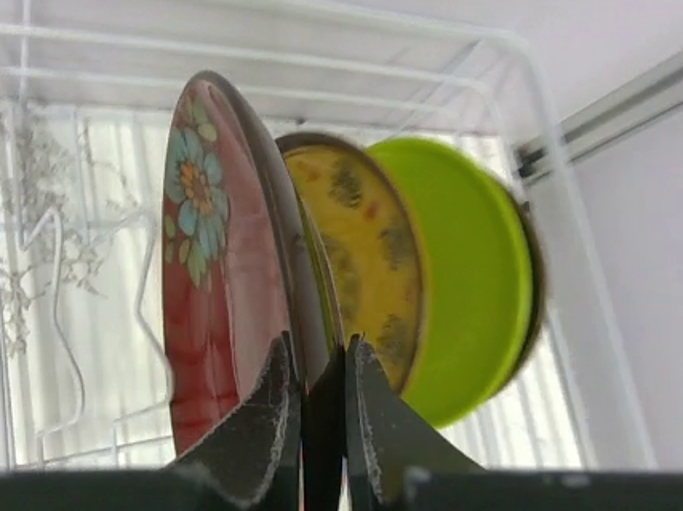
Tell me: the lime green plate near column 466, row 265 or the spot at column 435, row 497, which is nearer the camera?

That's the spot at column 435, row 497.

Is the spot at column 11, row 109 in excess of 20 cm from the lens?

Yes

